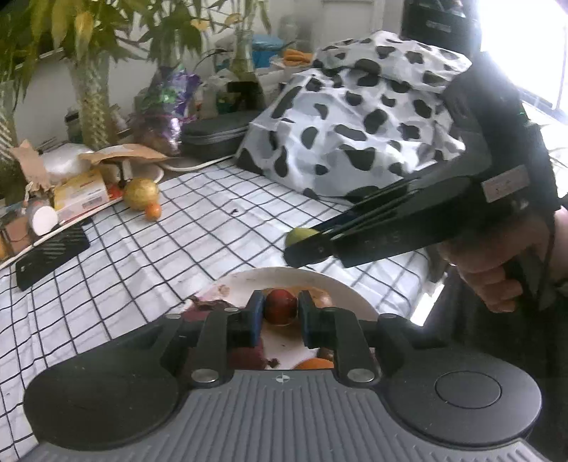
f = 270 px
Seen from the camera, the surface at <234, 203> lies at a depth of 42 cm.
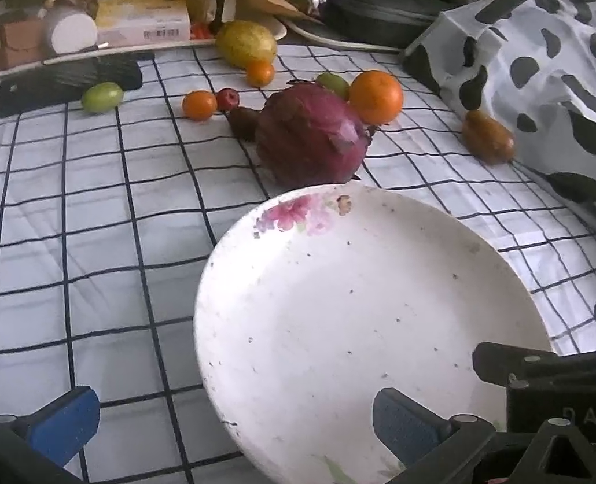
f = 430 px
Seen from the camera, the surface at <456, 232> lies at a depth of 27 cm.
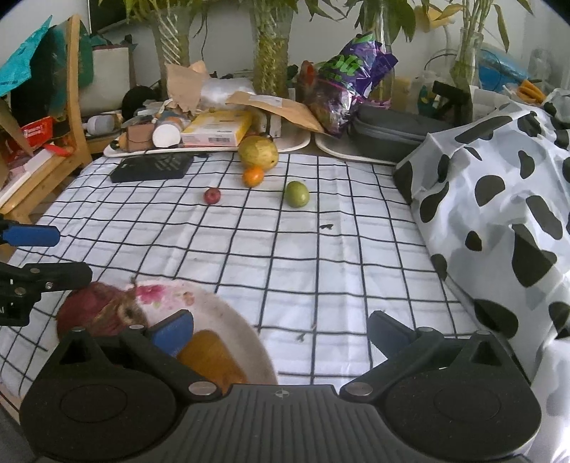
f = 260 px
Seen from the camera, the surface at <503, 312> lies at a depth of 18 cm.
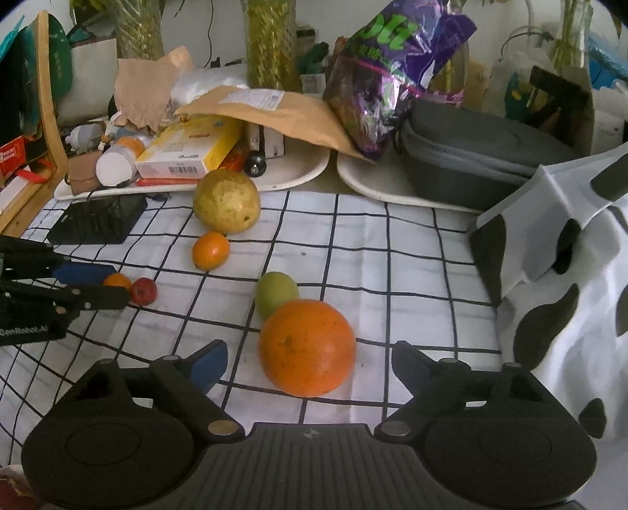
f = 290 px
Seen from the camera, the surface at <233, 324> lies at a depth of 19 cm.
